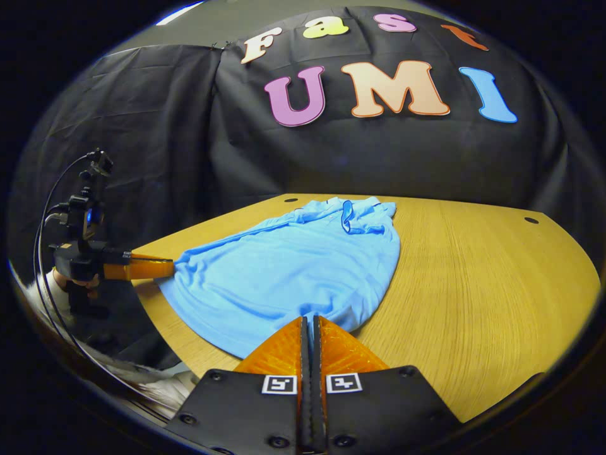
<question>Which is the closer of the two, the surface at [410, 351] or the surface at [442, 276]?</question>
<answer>surface at [410, 351]</answer>
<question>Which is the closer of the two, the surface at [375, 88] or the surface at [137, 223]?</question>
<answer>surface at [375, 88]</answer>
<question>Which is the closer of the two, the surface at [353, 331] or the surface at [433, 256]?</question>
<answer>surface at [353, 331]</answer>
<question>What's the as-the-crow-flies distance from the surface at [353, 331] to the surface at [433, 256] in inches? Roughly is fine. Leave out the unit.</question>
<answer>8</answer>
